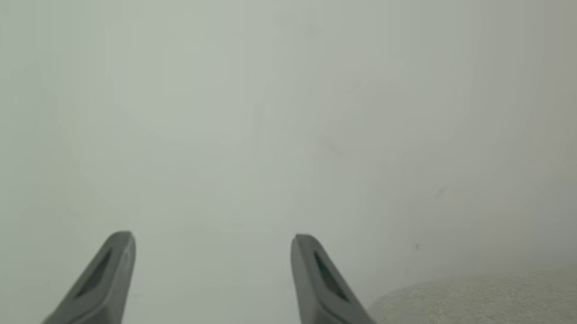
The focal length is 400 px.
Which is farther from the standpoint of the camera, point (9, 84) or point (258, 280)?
point (258, 280)

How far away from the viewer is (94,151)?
585 mm

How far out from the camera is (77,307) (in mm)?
73

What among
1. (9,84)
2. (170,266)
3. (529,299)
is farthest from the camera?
(170,266)

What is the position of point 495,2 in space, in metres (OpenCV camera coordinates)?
(0.259, -0.201, 0.584)

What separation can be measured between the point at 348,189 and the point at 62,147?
44.7 centimetres

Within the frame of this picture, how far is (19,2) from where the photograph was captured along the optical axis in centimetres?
52.4

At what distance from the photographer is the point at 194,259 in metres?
0.646

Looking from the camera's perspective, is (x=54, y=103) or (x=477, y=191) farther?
(x=477, y=191)

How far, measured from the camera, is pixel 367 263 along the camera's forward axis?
2.210 ft

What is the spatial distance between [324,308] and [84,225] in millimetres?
640

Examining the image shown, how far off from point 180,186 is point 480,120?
44.5cm

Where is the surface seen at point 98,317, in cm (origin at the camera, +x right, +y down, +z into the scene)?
(-3.9, 3.2, 7.3)

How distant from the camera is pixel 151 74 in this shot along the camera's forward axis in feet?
1.856

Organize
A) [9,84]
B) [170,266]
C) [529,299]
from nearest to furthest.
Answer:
[529,299] < [9,84] < [170,266]

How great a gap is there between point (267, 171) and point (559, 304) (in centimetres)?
38.3

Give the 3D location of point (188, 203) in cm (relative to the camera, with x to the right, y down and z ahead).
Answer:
(-15.9, 6.5, 62.0)

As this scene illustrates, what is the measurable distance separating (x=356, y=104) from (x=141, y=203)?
359 mm

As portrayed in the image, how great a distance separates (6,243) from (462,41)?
770mm

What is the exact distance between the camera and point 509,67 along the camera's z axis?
60.7 centimetres

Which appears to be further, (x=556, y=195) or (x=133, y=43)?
(x=556, y=195)

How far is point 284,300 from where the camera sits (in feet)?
2.236

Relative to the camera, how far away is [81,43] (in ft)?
1.793
